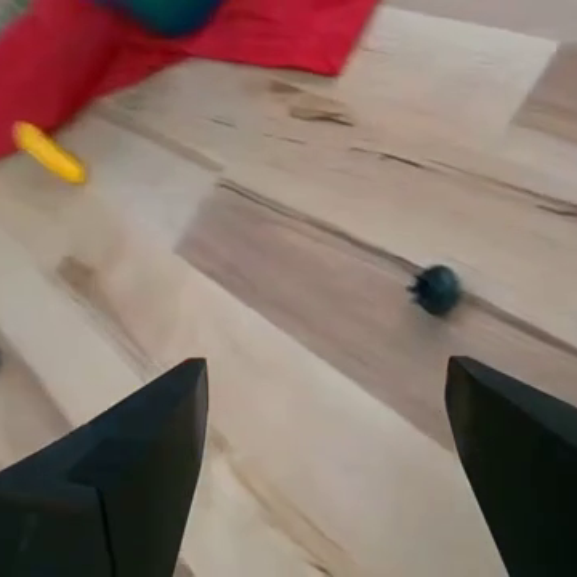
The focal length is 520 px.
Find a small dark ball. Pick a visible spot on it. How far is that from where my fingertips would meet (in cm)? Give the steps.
Where the fingertips would meet: at (335, 378), depth: about 10.9 cm
Small dark ball: at (436, 289), depth: about 15.5 cm
Forward = object depth - fingertip depth = 15.5 - 10.9 = 4.6 cm
Right of the fingertips: about 3.5 cm
Down from the fingertips: about -1.9 cm
Straight-line distance = sqrt(forward^2 + right^2 + down^2) = sqrt(4.6^2 + 3.5^2 + (-1.9)^2) = 6.1 cm
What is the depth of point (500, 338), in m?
0.153
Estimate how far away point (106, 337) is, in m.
0.231
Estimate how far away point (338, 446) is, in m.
0.167
